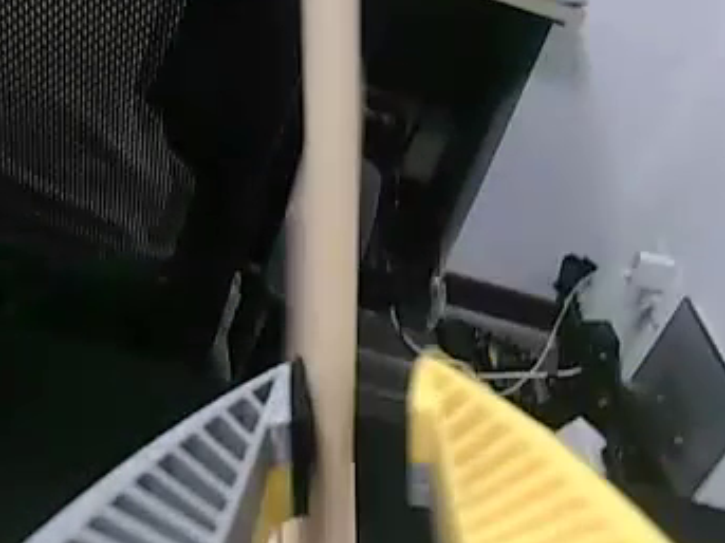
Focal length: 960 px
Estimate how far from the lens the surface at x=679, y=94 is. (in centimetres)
~175.4 centimetres
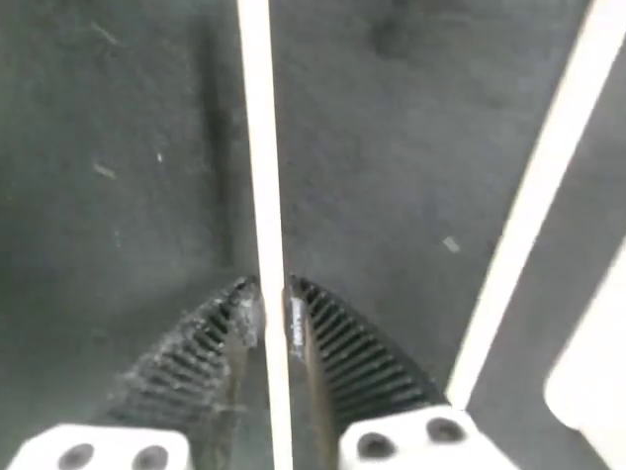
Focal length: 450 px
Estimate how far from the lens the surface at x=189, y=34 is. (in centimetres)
~11.5 centimetres
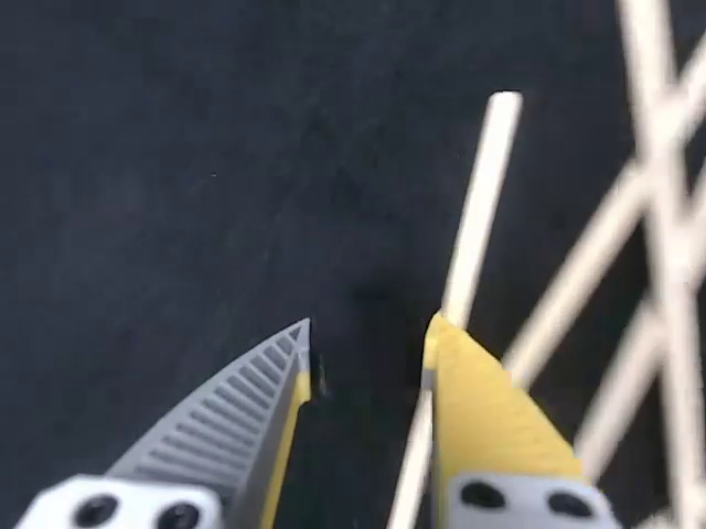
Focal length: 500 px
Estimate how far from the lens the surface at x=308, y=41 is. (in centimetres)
~13.9 centimetres
